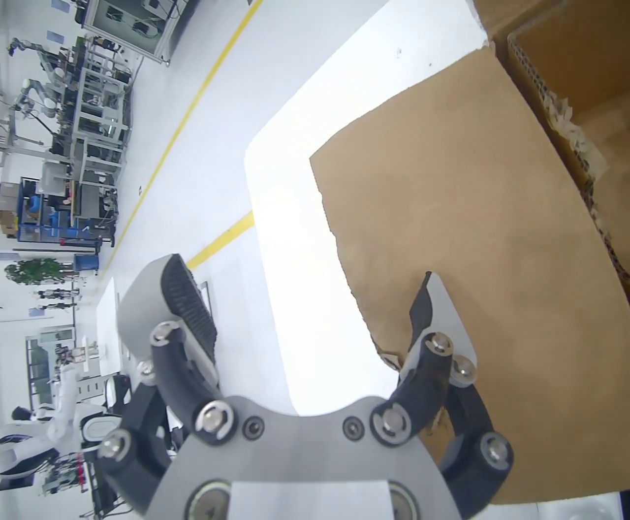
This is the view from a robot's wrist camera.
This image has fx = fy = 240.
> What distance separates the spot at (57, 131) from the camera?
(A) 3.41 m
(B) 5.41 m
(C) 2.14 m
(D) 8.61 m
(A) 3.41 m
> I want to know how far the spot at (520, 237) is from the camera.
(A) 0.11 m
(B) 0.22 m
(C) 0.05 m
(D) 0.46 m
(A) 0.11 m
> Camera-to-spot at (193, 78) range?
(A) 2.07 m
(B) 3.10 m
(C) 1.39 m
(A) 2.07 m
